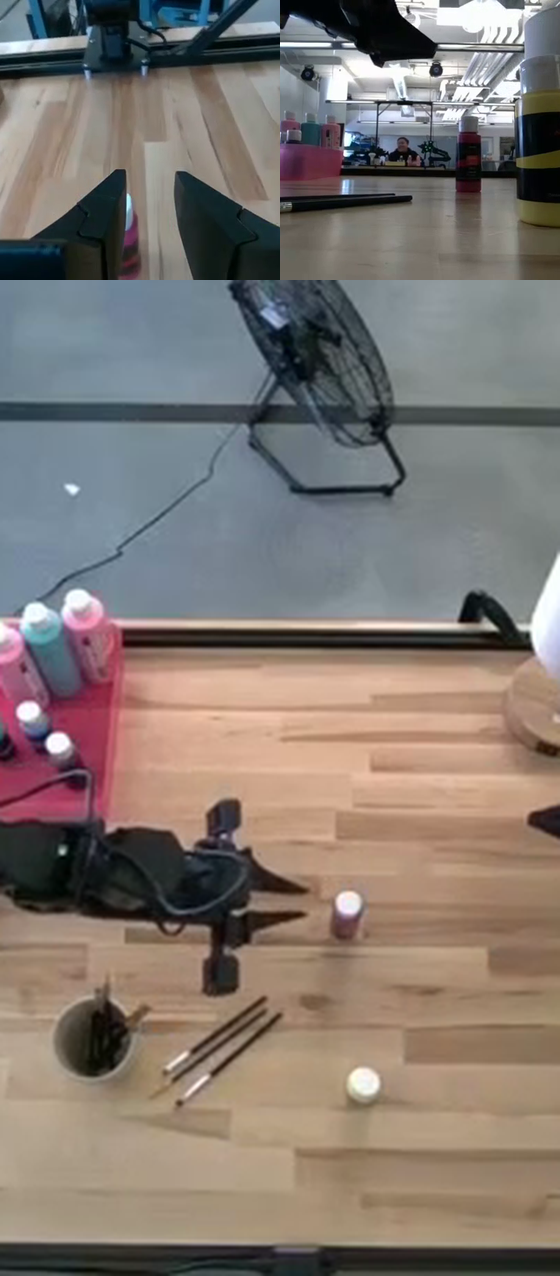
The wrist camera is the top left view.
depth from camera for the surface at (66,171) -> 35.5 cm
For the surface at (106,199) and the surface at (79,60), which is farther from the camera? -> the surface at (79,60)
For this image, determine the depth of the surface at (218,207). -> 7.6 cm
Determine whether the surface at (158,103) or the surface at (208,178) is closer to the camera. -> the surface at (208,178)
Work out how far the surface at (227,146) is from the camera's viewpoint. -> 37.2 cm
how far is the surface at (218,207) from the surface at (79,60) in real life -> 52.0 cm
